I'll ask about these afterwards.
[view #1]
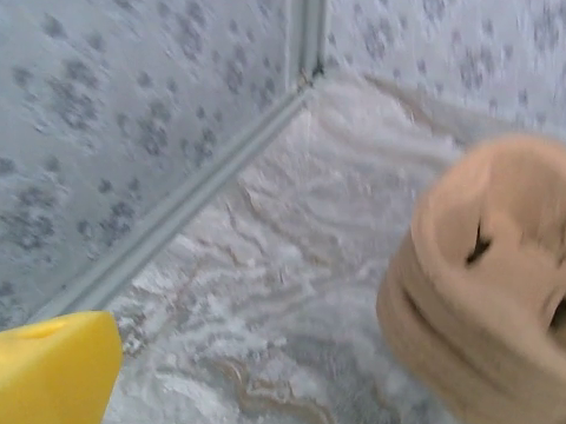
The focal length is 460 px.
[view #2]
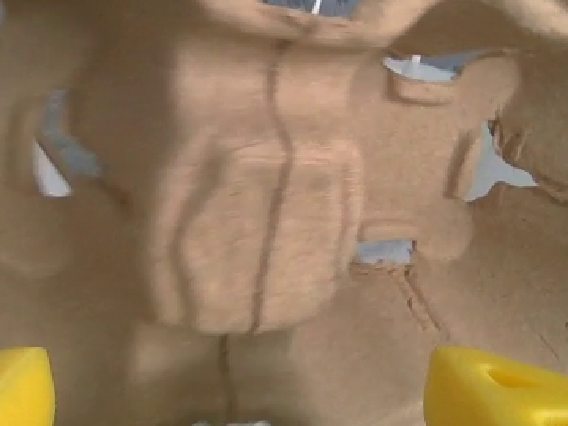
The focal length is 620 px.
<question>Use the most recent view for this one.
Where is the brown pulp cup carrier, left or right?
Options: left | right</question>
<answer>left</answer>
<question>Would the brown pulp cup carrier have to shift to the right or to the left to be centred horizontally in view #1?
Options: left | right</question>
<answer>left</answer>
